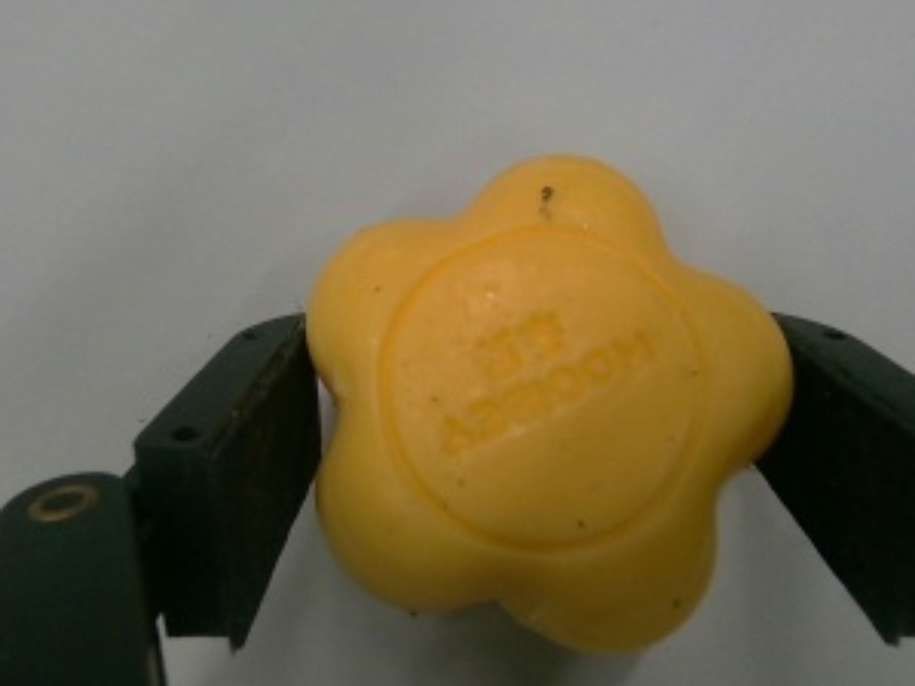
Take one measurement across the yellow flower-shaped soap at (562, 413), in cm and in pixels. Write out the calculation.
True size: about 4.9 cm
Edge pixels: (314, 298), (719, 486)
Size in pixels = sqrt((719 - 314)^2 + (486 - 298)^2) = 447 px
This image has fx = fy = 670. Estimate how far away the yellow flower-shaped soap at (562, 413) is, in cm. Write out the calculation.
Distance = focal length * true size / size in pixels = 670 * 4.9 / 447 = 7.3 cm
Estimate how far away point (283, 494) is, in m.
0.08
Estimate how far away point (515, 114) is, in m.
0.13
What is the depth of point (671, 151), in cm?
12.3
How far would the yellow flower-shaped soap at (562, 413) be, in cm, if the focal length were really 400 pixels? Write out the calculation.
Distance = focal length * true size / size in pixels = 400 * 4.9 / 447 = 4.4 cm
